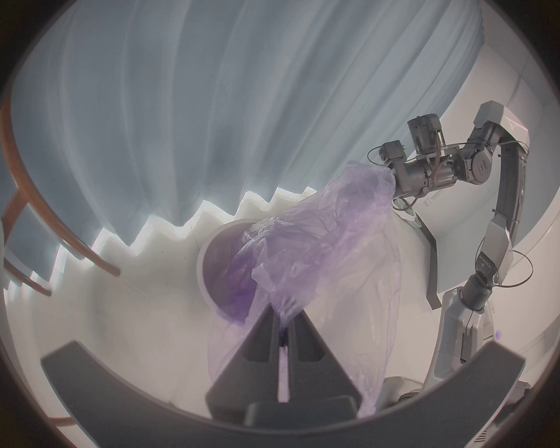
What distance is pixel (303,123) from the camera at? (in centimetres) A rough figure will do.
43 centimetres
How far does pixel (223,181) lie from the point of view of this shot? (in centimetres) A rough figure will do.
47 centimetres
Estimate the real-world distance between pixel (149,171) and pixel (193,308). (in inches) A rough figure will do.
15 inches
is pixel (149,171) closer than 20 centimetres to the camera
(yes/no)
No
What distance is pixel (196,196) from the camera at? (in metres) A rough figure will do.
0.47 metres
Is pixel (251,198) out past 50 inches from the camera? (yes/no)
No
